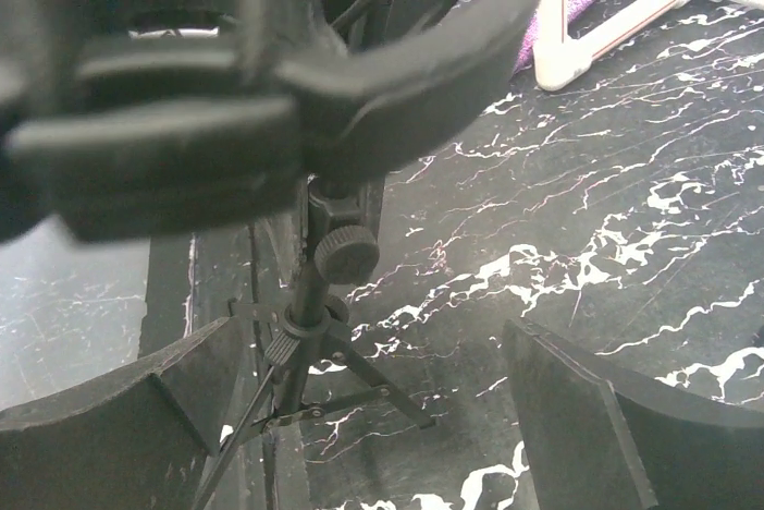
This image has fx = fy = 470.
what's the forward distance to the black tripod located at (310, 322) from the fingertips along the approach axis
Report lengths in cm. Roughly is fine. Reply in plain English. Measured along the approach axis, the fingertips are short of the black tripod located at (310, 322) by 3 cm.
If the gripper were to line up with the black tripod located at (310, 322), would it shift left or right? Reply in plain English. The black tripod located at (310, 322) lies to the gripper's left.
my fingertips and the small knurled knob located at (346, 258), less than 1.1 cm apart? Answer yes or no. no
